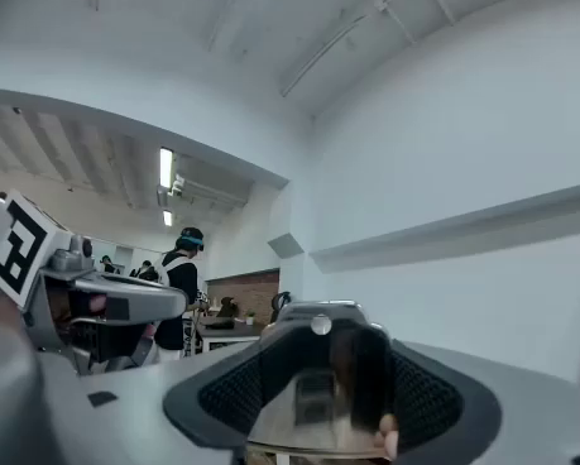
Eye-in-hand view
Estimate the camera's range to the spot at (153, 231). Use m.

Approximately 5.430 m.

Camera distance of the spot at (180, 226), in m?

Approximately 5.910 m.

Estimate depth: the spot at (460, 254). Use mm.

709 mm from the camera.

